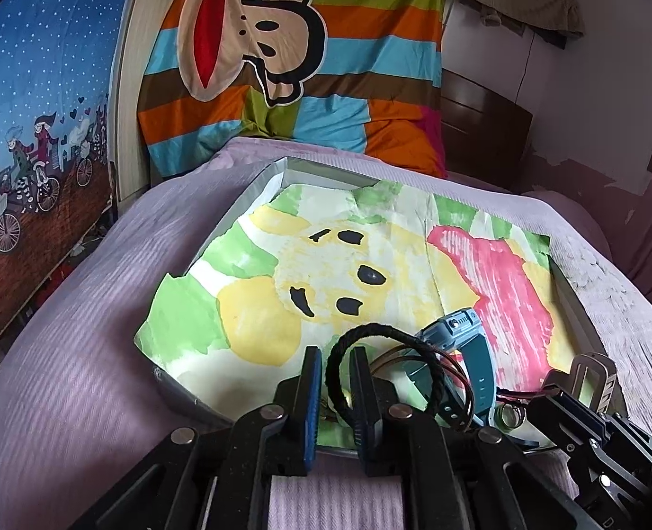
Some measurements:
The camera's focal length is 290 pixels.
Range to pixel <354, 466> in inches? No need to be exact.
4 in
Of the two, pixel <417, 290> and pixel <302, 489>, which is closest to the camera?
Pixel <302, 489>
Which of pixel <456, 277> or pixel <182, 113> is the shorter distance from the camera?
Pixel <456, 277>
